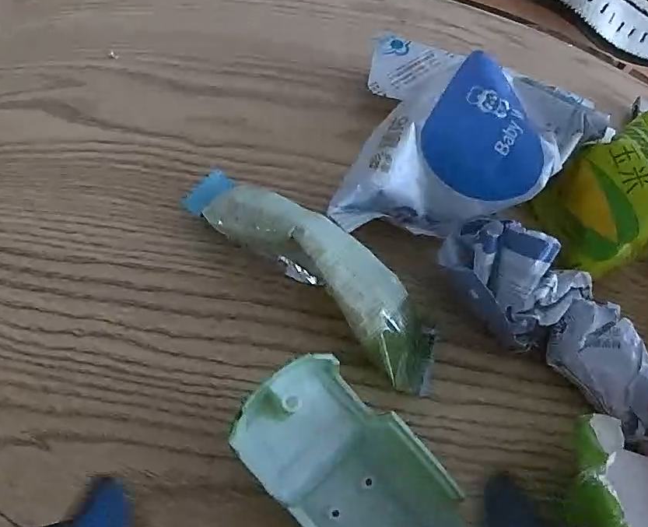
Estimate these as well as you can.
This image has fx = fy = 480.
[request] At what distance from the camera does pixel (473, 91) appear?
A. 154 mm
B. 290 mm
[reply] A
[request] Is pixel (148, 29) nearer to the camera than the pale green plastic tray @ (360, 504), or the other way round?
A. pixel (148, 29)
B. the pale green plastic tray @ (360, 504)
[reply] B
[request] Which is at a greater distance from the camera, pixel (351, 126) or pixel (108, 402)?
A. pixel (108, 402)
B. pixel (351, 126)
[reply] B
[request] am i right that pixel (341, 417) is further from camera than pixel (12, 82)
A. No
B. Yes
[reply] A
